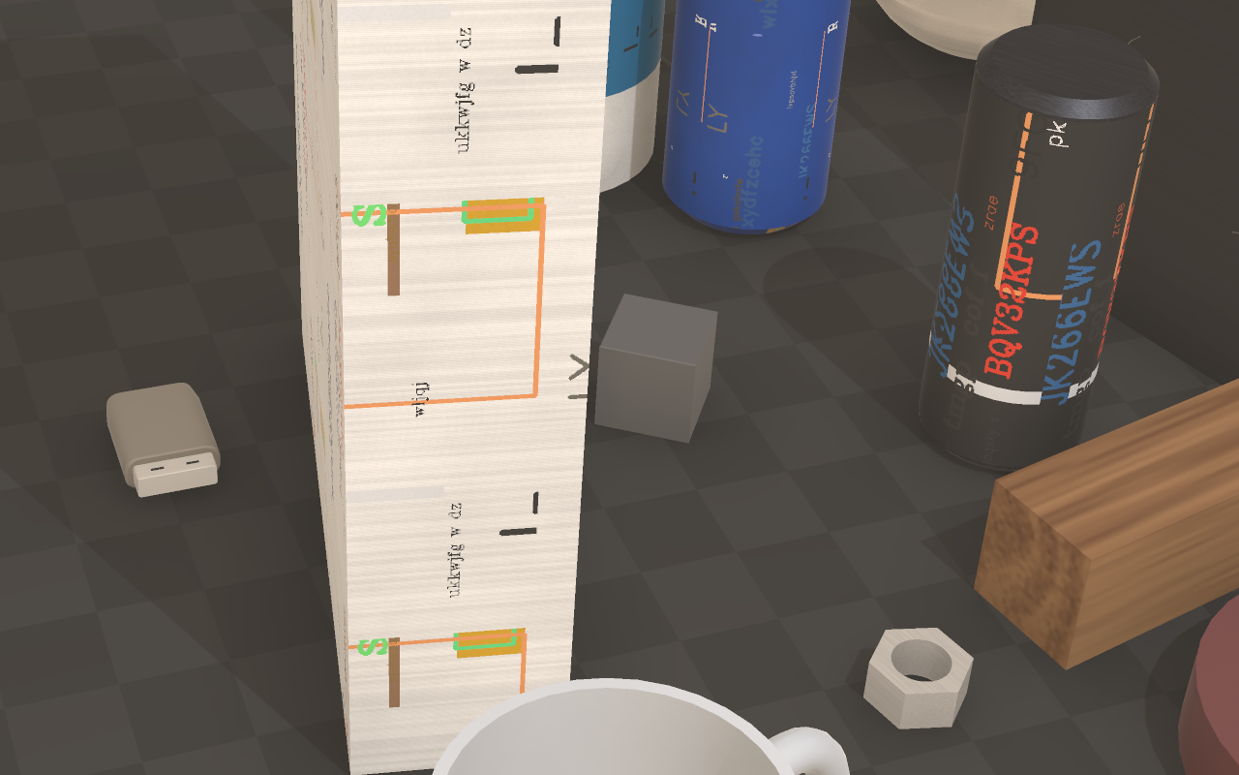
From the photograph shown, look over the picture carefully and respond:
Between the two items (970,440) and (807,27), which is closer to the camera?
(970,440)

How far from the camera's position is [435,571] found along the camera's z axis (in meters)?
0.574

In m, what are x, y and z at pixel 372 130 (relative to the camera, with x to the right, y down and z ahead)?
(-0.053, -0.055, 0.496)

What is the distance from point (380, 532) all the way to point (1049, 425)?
0.247 metres

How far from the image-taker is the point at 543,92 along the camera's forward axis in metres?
0.498

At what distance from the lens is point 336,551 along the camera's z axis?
0.619m

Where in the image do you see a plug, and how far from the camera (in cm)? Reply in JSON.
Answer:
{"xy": [163, 439], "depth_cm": 70.3}

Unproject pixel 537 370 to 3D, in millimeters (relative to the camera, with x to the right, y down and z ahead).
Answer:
(-19, -4, 542)

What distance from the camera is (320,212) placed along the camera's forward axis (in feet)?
1.955

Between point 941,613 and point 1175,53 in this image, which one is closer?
point 941,613

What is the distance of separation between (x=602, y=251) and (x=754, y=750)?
0.359m

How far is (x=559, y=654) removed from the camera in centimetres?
59.9

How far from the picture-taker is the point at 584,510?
70.6cm

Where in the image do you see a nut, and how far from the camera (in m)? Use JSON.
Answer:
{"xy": [923, 662], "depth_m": 0.653}

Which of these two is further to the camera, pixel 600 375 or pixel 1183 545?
pixel 600 375

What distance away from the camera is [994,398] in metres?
0.713

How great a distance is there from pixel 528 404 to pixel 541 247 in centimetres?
4.4

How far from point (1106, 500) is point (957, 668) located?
2.62 inches

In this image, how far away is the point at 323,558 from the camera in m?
0.682
